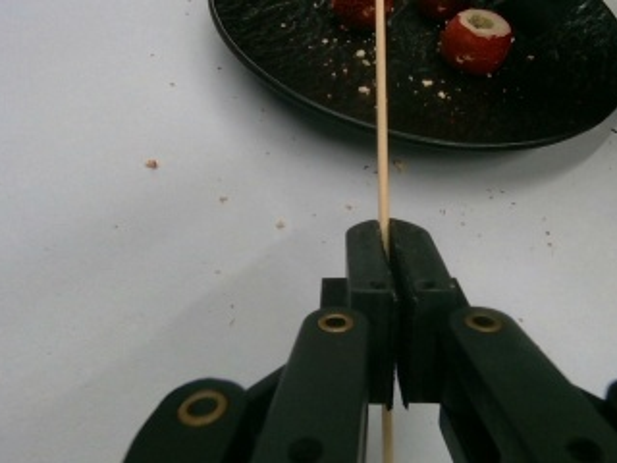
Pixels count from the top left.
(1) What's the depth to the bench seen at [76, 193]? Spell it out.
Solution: Sixteen centimetres
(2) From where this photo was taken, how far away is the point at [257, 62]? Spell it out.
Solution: Seventeen centimetres
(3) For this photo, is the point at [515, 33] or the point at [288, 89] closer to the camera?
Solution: The point at [288, 89]
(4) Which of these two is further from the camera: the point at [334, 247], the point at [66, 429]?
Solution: The point at [334, 247]
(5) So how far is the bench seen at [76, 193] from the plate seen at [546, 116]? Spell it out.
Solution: Nineteen centimetres
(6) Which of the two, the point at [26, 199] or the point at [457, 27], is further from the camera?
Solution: The point at [457, 27]
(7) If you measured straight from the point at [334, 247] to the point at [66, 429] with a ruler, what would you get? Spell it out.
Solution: Nine centimetres
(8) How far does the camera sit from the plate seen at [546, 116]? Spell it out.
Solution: Seventeen centimetres
